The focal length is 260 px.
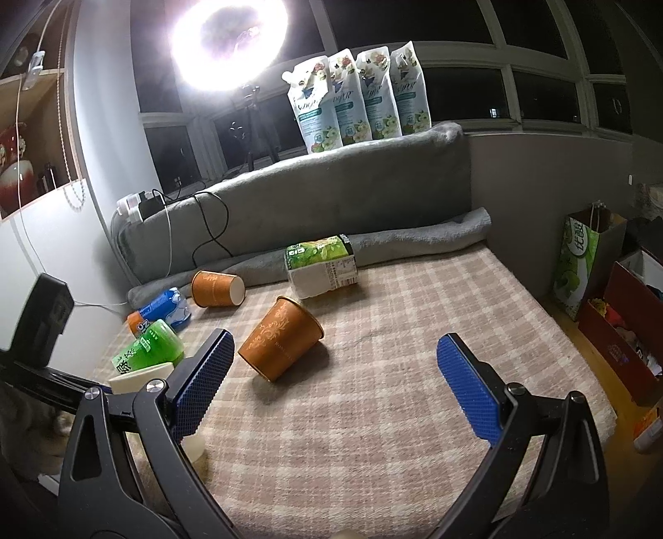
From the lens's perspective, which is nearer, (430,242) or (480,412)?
(480,412)

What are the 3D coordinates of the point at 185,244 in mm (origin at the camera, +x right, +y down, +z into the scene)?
(-321, -39, 488)

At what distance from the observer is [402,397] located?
0.207 metres

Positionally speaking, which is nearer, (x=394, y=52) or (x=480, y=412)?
(x=480, y=412)

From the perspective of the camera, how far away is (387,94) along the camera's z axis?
0.433 meters

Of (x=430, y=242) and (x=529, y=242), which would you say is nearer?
(x=430, y=242)

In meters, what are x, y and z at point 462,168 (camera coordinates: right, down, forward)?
(0.229, -0.166, 0.390)

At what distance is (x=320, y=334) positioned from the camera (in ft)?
0.925

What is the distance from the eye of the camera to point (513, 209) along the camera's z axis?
0.415 m

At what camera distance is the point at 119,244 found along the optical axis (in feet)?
1.592

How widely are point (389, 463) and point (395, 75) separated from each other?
651mm

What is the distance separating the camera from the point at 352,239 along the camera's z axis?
427 mm

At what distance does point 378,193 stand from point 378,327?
23.4 centimetres

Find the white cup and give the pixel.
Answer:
(141, 379)

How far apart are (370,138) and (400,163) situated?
5.50 inches

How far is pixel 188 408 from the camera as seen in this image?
66 millimetres

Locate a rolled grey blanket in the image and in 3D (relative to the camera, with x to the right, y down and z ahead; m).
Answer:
(414, 241), at (0.131, -0.034, 0.395)

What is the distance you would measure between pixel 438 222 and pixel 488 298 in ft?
0.651

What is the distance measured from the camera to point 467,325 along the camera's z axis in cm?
26.0
